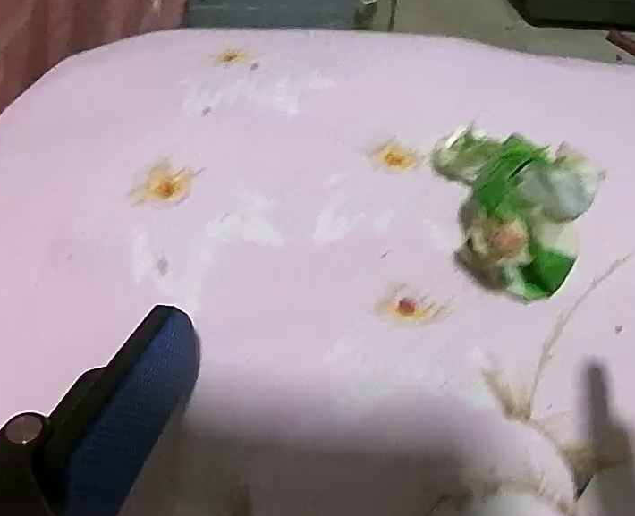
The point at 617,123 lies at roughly 0.181 m from the camera.
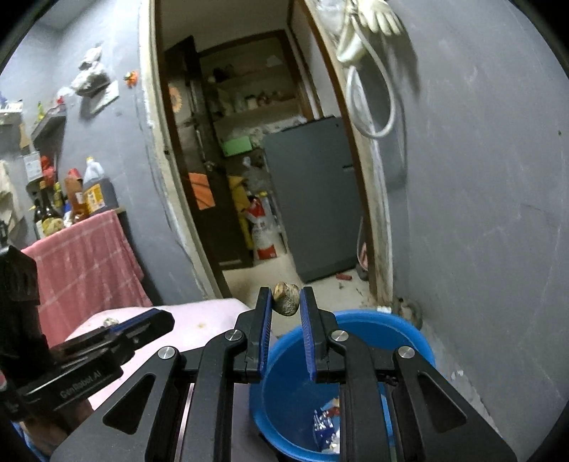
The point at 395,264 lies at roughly 0.814 m from the camera.
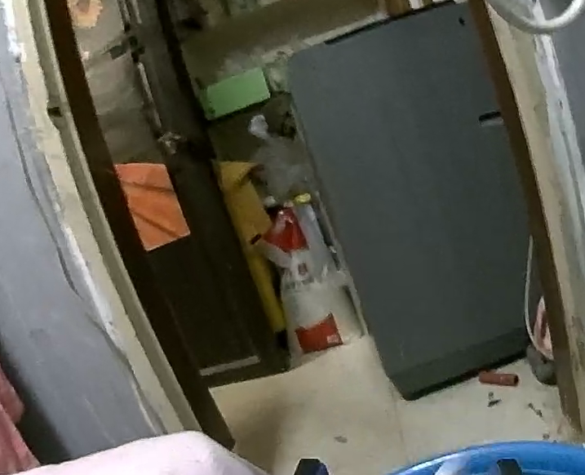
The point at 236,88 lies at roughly 1.790 m from the camera.
